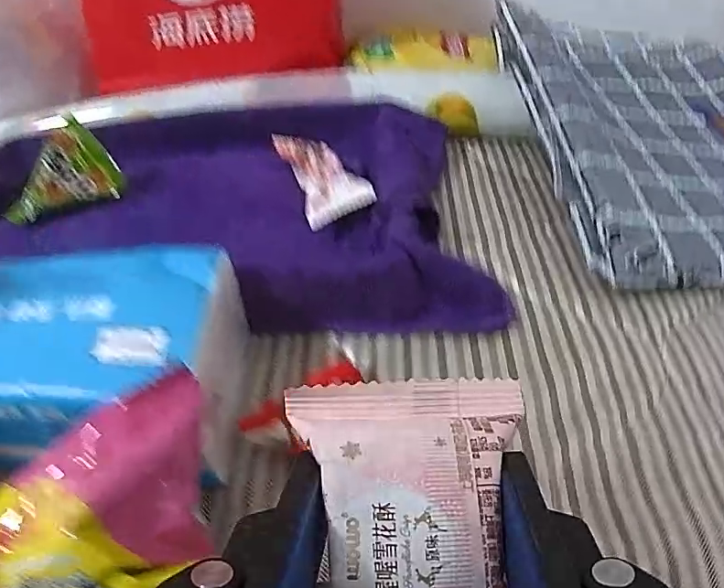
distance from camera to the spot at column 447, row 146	0.421 meters
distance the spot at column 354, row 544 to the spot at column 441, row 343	0.170 meters
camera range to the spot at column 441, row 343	0.265 meters
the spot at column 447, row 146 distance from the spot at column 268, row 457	0.290 meters
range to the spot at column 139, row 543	0.138 meters
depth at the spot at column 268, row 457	0.218 meters
